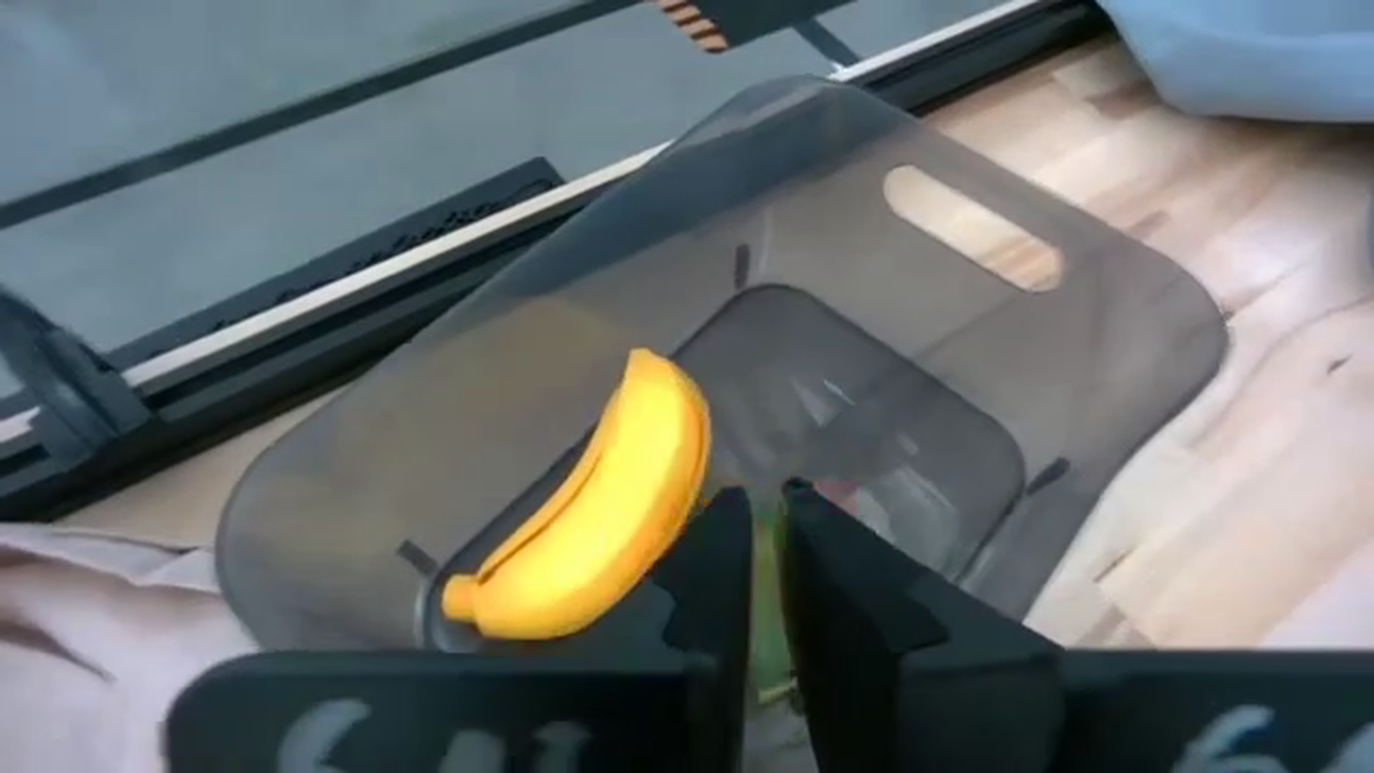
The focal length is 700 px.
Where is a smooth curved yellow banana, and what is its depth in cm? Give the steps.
Pixel: (587, 499)
Opposite edges: (499, 638), (699, 388)
Size in the image = √((699 - 499)² + (638 - 388)²) = 320 px
Real size ≈ 8.9 cm
Distance = focal length · real size / size in the image = 700 · 8.9 / 320 = 19.5 cm
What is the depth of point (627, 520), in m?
0.182
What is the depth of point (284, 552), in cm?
20.2
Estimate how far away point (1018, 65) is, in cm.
33.5
